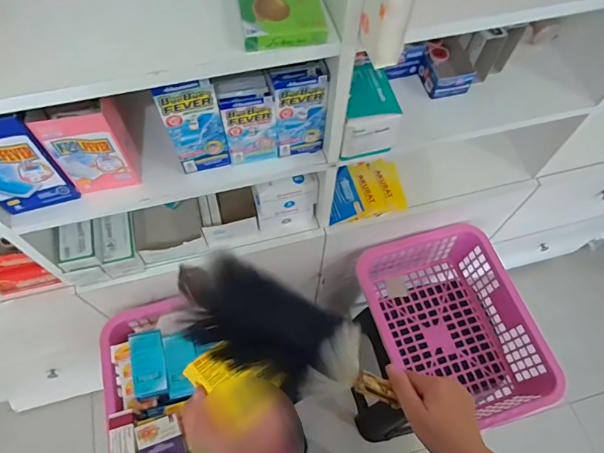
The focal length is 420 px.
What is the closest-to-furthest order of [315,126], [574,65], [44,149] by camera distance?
1. [44,149]
2. [315,126]
3. [574,65]

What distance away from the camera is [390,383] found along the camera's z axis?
446 mm

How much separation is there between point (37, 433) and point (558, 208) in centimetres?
185.1

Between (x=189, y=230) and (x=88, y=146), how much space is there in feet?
0.971

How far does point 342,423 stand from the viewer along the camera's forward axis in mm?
1281

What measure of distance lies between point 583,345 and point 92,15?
6.377 feet

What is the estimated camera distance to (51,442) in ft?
4.183

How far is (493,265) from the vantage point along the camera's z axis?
36.96 inches

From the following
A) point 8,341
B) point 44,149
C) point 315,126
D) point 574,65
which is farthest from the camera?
point 8,341

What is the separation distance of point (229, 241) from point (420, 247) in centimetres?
44.8

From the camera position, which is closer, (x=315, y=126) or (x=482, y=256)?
(x=315, y=126)

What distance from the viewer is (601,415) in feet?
5.333

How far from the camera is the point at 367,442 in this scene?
125.7cm

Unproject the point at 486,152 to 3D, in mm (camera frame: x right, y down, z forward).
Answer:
(419, -165, 968)

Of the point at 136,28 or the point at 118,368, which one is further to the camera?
the point at 118,368

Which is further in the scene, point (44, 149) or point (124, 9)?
point (124, 9)

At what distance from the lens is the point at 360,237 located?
934mm

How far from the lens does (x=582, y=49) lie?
0.749 meters

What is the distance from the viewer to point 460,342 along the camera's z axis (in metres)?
0.972

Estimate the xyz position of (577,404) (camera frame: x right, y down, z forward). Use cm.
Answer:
(110.6, 71.3, 165.0)

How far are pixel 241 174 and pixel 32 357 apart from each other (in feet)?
2.615

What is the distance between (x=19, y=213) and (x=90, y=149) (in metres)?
0.159

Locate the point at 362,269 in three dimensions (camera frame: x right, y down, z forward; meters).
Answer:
(0.136, 0.100, 0.953)
